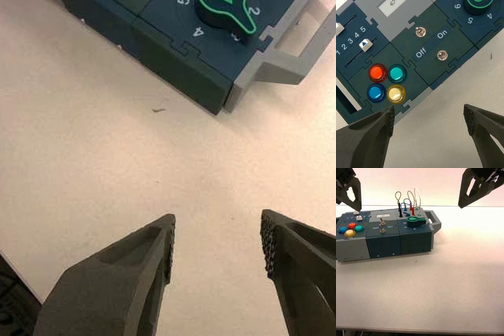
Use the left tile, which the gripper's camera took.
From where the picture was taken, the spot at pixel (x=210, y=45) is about 11 inches away.
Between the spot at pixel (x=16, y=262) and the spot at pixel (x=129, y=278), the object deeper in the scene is the spot at pixel (x=16, y=262).
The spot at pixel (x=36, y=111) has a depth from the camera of 14 inches.
